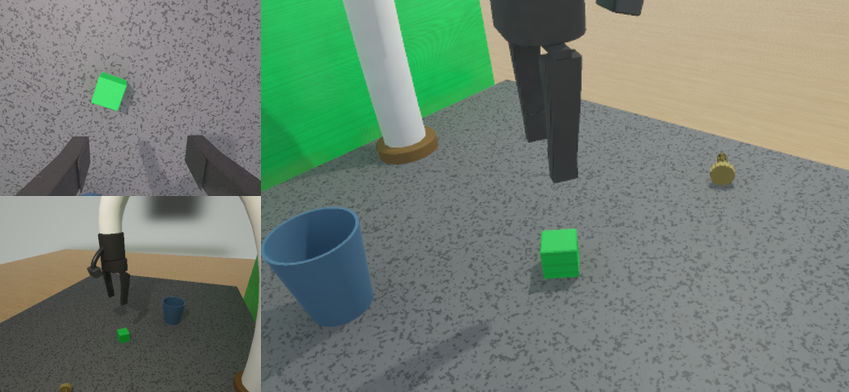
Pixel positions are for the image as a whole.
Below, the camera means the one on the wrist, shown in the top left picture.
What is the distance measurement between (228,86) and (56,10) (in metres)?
0.255

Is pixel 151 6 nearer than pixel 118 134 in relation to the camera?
Yes

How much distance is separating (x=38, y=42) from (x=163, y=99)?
0.188 metres

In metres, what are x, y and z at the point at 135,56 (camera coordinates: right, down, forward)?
(0.007, -0.057, 0.242)

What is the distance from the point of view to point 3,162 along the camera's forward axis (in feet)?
0.943

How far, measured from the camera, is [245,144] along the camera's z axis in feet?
0.952

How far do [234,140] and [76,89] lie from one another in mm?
259

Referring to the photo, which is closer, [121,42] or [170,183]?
[121,42]

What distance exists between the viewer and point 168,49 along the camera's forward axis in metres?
0.240

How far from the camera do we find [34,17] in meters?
0.223

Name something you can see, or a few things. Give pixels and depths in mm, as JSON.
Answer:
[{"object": "cube", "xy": [109, 91], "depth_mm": 219}]

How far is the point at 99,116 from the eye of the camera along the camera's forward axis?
26.7 centimetres

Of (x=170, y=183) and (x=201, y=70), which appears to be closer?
(x=201, y=70)

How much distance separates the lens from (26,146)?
279mm

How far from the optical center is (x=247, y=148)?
293 millimetres

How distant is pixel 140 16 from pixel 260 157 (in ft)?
0.983

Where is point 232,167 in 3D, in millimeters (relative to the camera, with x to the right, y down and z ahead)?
(49, 33, 84)

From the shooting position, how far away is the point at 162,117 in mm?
271
